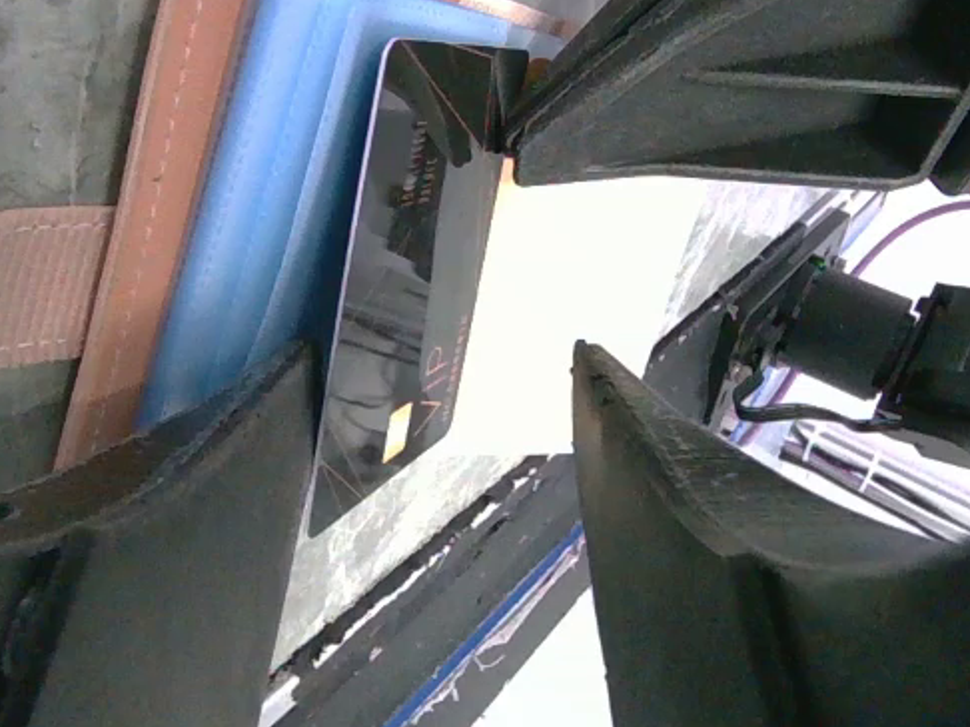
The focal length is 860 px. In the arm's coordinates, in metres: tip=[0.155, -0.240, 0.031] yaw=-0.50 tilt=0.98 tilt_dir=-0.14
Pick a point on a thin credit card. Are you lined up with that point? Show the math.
Thin credit card: at (430, 160)
Going straight down, the gripper lands at: (385, 330)
Error right in the picture ≈ 0.014 m
Error up in the picture ≈ 0.029 m
Picture right, in the arm's axes = (cos(yaw), sin(yaw)) = (cos(-0.50), sin(-0.50)) = (0.878, -0.479)
Picture up, in the arm's axes = (-sin(yaw), cos(yaw)) = (0.479, 0.878)
Move = error right × picture right + error up × picture up = 0.014 × (0.878, -0.479) + 0.029 × (0.479, 0.878) = (0.026, 0.019) m
New position = tip + move = (0.155, -0.240) + (0.026, 0.019) = (0.181, -0.221) m
Distance to move = √(0.026² + 0.019²) = 0.032 m
Lined up (within 0.02 m)? 0.032 ≥ 0.02, so no
